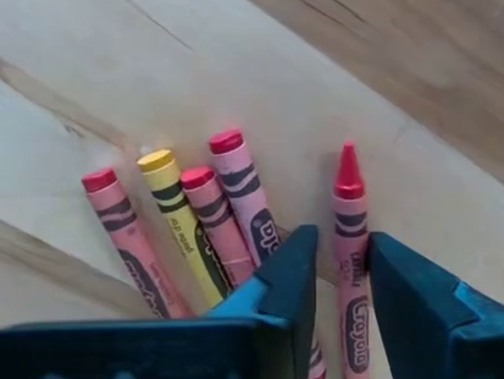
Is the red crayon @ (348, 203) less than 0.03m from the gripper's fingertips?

Yes.

